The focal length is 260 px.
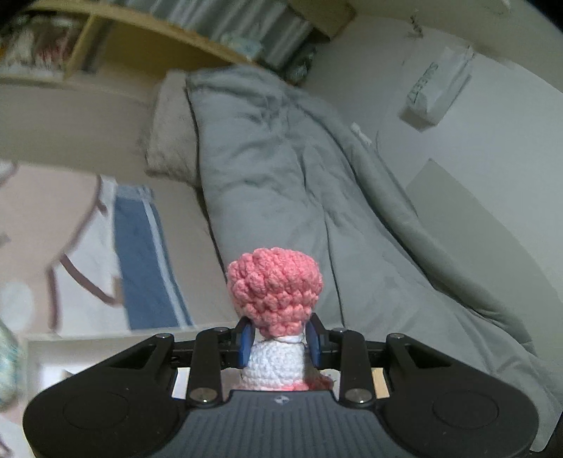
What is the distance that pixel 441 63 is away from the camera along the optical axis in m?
0.565

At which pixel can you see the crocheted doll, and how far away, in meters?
[273, 299], 0.124 meters

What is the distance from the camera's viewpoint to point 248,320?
0.128 meters

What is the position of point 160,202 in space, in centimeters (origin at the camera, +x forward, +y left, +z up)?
(46.3, 23.2, 10.7)

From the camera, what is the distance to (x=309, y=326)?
12.8 cm

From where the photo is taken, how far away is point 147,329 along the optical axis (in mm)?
250

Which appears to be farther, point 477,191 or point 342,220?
point 477,191

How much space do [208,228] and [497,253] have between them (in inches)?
29.55

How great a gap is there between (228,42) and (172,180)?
706mm

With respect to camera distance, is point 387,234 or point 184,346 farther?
point 387,234

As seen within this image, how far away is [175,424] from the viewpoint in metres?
0.047

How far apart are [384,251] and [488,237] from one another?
0.415 metres

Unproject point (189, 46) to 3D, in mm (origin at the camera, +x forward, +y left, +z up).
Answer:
(783, 382, 881)

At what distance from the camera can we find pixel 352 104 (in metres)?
0.936

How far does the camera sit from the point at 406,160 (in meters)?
0.783

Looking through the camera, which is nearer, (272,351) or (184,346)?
(184,346)

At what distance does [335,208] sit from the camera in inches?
18.73

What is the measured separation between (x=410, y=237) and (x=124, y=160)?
668 mm
